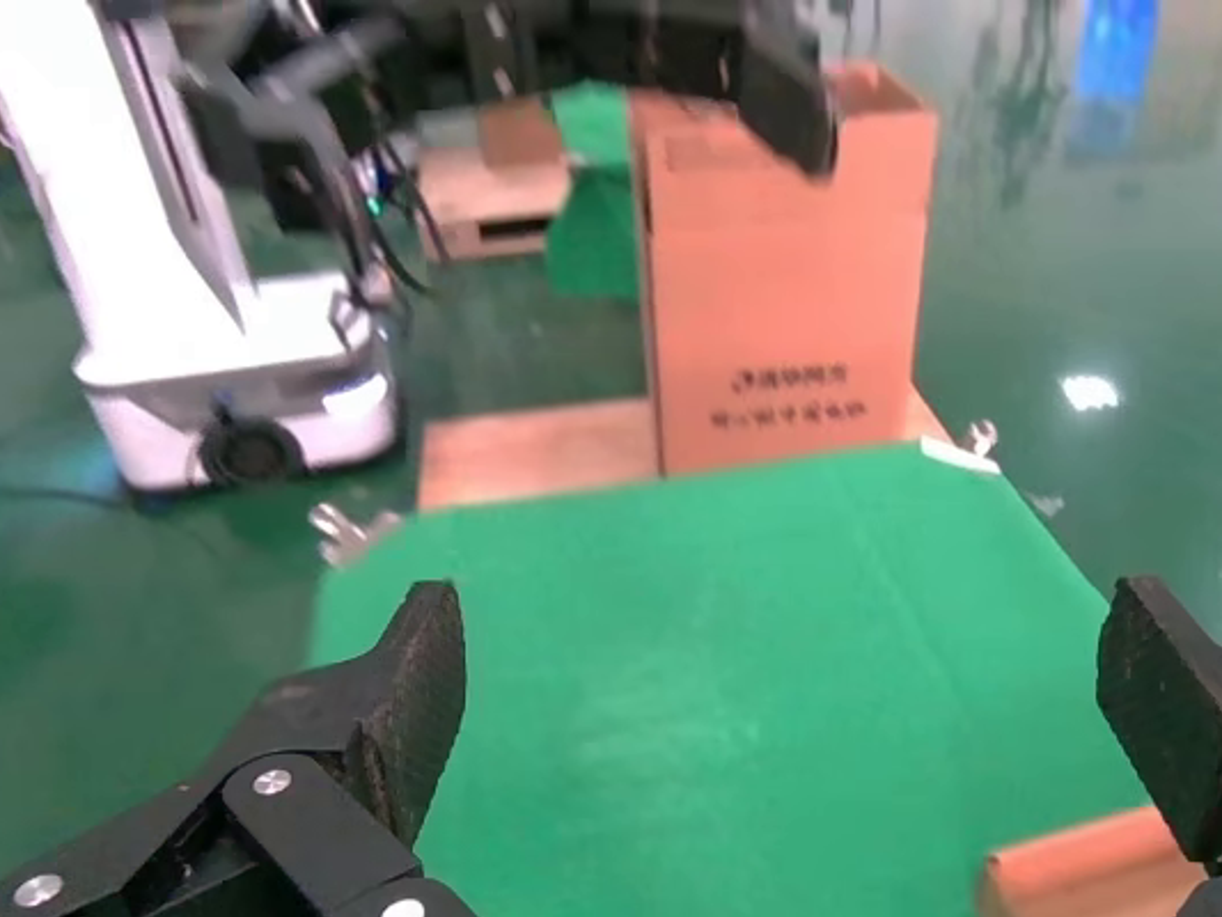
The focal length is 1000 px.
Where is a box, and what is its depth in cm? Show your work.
Location: (780, 257)
Opposite edges: (645, 278), (922, 258)
Size in the image = √((922 - 645)² + (278 - 258)²) = 278 px
Actual size ≈ 42.3 cm
Depth = focal length · actual size / size in the image = 1000 · 42.3 / 278 = 152.2 cm
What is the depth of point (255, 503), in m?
2.124
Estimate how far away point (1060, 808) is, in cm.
61.2
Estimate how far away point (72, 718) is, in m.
1.659
